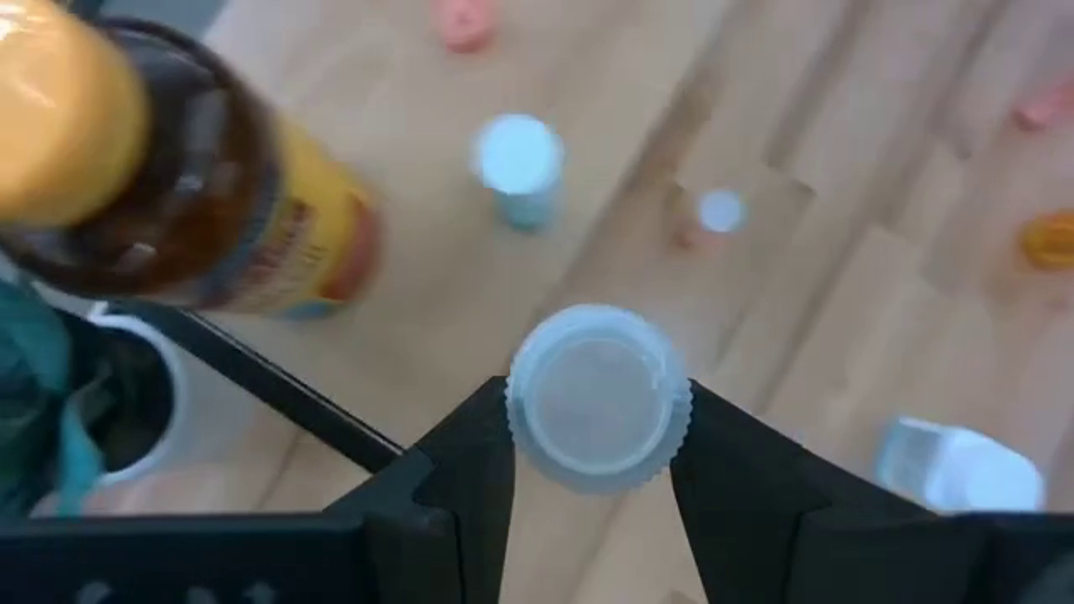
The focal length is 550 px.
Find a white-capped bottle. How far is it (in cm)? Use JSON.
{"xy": [591, 400], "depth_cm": 8.4}
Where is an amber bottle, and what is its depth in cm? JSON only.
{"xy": [187, 187], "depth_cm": 12.3}
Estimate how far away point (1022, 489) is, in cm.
27.3
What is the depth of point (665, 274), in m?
0.37
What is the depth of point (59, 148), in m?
0.10
